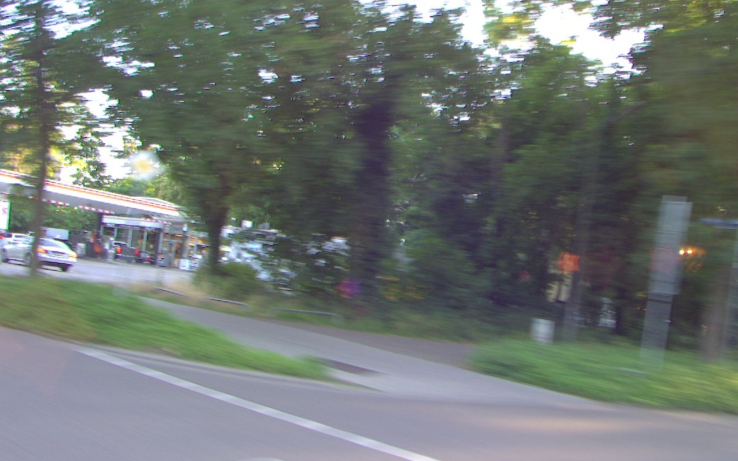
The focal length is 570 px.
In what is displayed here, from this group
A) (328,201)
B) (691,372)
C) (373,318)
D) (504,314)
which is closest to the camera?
(691,372)

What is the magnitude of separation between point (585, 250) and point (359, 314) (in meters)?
9.25

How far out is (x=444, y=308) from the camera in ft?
63.3

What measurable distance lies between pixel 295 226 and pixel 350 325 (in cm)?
440

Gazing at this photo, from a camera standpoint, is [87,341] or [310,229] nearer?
[87,341]

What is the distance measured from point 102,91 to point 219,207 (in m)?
11.7

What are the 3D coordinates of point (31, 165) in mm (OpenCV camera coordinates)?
(-7580, -1356, 14184)

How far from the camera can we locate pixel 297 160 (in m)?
15.9

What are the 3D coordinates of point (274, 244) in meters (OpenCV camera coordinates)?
(-3.27, 0.50, 20.78)

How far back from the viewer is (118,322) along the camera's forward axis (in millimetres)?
9515

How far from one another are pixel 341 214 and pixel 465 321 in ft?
20.2

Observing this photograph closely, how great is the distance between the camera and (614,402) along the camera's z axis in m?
9.97

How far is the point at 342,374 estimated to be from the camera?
9.39m

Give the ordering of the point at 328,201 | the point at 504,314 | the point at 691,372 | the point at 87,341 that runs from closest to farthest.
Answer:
the point at 87,341 < the point at 691,372 < the point at 504,314 < the point at 328,201

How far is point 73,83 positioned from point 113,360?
5.30 metres

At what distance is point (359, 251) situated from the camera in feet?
57.6

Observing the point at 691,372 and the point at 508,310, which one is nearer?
the point at 691,372

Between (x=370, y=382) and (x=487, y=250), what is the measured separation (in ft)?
50.6

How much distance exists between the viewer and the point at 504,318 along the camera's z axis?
728 inches

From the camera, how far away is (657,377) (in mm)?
10705

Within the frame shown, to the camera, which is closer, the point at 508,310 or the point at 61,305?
the point at 61,305

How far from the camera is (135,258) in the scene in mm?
54295

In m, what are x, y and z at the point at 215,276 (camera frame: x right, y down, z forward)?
(-5.86, 1.74, 22.83)
